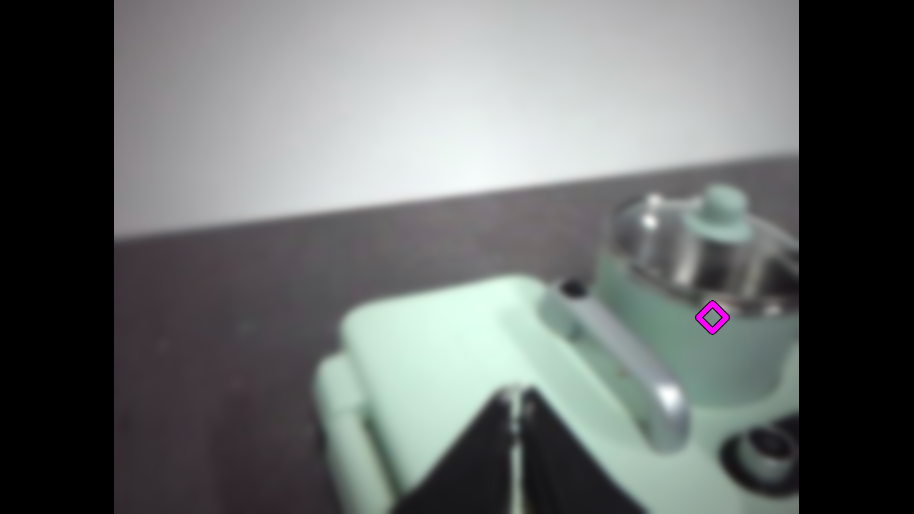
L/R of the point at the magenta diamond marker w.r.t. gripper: right
